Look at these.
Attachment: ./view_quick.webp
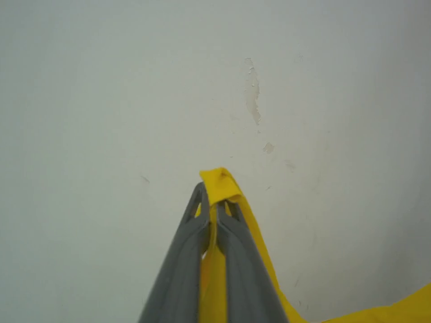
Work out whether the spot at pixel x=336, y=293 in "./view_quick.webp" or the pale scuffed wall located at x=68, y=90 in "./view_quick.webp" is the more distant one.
the spot at pixel x=336, y=293 in "./view_quick.webp"
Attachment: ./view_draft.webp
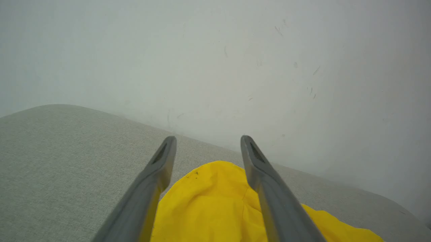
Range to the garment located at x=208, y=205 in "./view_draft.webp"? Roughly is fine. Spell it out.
two hundred twenty-two millimetres
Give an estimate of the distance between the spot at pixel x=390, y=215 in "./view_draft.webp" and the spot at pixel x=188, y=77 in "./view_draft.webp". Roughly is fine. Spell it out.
six hundred thirty-four millimetres
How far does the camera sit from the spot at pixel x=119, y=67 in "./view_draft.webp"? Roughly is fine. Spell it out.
five hundred six millimetres
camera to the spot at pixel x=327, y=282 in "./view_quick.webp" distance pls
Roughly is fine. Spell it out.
three hundred seventy-four millimetres
